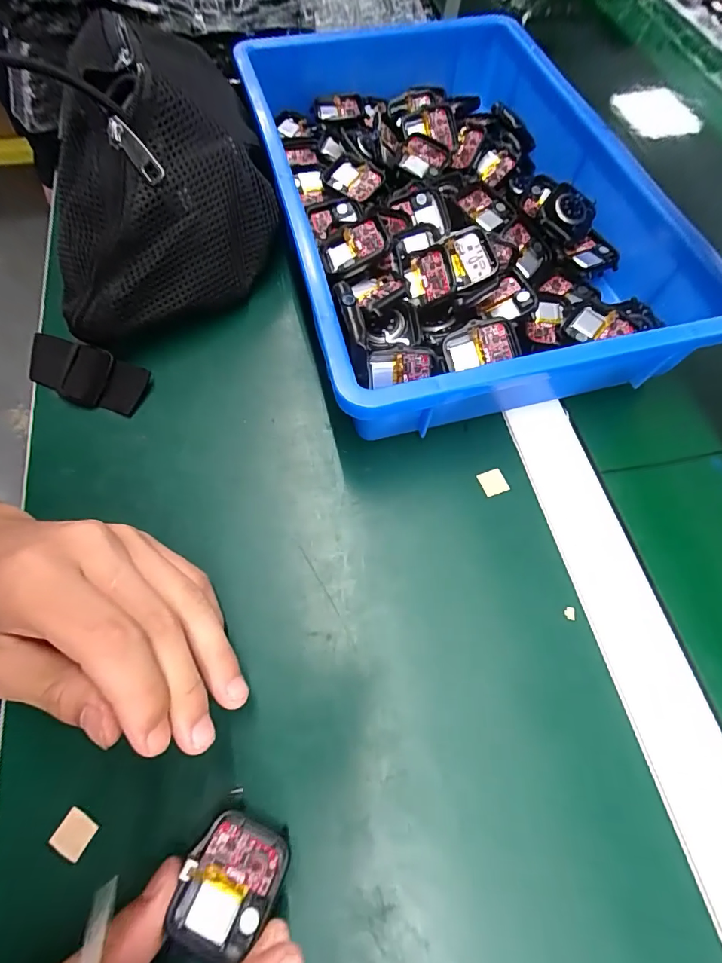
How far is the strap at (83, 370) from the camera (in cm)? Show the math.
Edge pixels: (30, 359), (148, 393)
True span: about 8.1 cm
Span in pixels = sqrt((148 - 30)^2 + (393 - 359)^2) = 123 px
Focal length: about 440 px
Distance from the camera = focal length * true span / span in pixels = 440 * 8.1 / 123 = 29.0 cm
